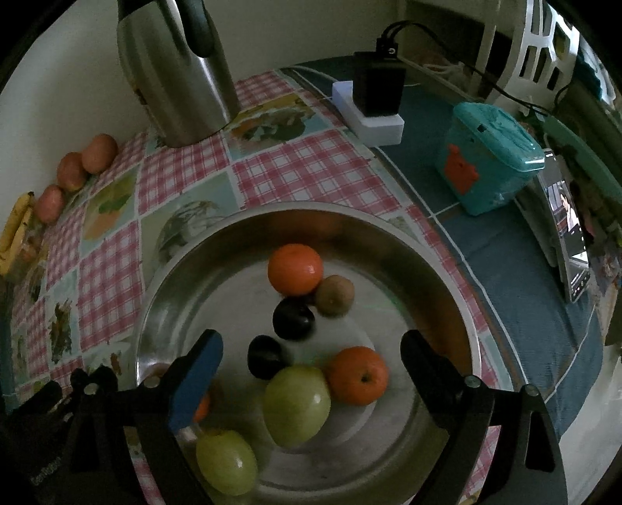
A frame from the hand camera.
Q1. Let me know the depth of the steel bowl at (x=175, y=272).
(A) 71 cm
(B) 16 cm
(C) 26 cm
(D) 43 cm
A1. (B) 16 cm

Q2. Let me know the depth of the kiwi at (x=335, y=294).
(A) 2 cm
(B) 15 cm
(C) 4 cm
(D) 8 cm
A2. (B) 15 cm

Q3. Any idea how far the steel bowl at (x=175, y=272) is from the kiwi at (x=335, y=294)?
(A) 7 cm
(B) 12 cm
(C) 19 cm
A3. (B) 12 cm

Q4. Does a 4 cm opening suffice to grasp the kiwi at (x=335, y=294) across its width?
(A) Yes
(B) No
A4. (A) Yes

